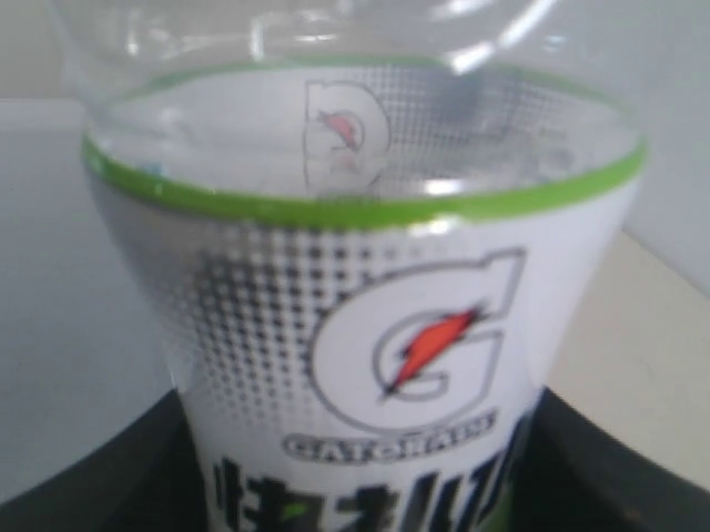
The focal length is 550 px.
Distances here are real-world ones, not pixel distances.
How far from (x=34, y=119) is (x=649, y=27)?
0.347m

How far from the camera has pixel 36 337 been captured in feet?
0.658

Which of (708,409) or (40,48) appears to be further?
(40,48)

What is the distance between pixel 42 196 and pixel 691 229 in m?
0.352

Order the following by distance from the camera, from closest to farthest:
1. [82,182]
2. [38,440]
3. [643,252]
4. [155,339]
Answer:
[38,440] < [155,339] < [82,182] < [643,252]

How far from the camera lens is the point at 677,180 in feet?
1.069

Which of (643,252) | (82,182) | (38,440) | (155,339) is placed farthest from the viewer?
(643,252)

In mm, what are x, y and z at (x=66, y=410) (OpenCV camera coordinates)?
(-95, 55, 182)

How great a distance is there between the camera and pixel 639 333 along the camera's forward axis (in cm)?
27.2

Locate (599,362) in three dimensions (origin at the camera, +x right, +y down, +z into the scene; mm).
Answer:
(111, 54, 250)

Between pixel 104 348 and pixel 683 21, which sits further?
pixel 683 21

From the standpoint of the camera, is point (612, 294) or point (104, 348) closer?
point (104, 348)

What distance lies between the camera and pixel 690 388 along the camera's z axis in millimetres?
248

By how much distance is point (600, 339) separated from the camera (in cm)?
26.2

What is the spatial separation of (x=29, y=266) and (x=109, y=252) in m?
0.030

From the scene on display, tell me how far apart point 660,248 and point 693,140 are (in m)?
0.068

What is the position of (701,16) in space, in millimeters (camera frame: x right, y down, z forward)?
(183, -120, 289)

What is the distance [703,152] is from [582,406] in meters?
0.178

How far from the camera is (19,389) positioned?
7.24 inches

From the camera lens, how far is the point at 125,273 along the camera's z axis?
0.762ft

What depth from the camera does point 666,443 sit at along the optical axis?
221 mm

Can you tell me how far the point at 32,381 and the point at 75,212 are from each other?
0.094 m

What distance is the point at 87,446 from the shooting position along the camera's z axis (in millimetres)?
174
